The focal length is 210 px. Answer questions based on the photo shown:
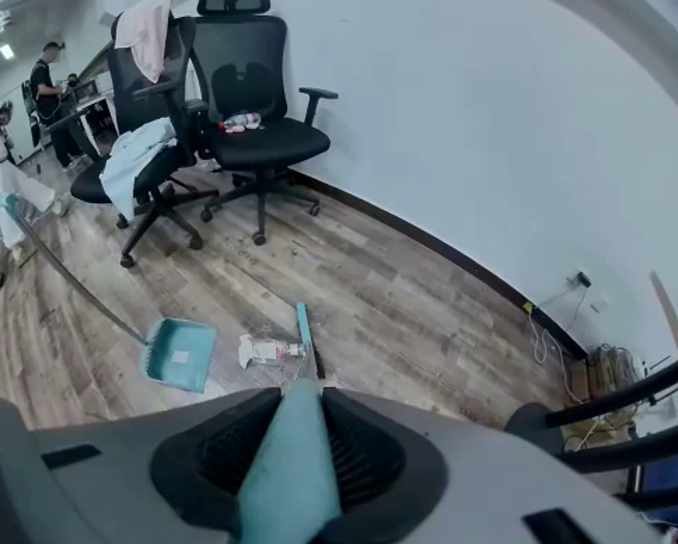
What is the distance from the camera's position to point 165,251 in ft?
2.859

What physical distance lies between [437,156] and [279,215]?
878 millimetres

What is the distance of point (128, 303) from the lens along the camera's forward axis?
0.663 meters

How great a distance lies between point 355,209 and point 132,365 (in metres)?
1.410

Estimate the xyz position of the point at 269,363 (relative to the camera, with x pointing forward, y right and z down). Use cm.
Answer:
(67.8, -23.9, 32.5)

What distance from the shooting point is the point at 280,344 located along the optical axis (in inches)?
28.41

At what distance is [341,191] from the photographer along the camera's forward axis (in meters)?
1.313

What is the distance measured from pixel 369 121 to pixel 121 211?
1.172 metres

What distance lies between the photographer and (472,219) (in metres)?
1.015

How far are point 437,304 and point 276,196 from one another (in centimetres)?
112.1

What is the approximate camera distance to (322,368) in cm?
71.3

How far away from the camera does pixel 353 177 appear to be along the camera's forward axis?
3.994 feet

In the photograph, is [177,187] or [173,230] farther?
[177,187]

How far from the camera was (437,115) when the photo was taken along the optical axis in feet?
2.624

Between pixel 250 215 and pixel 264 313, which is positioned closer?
pixel 264 313

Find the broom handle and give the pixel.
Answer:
(275, 519)

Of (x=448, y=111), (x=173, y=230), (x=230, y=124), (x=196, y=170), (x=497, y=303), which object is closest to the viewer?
(x=448, y=111)

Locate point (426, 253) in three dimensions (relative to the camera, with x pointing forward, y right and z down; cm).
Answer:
(121.7, 51.0, -11.2)
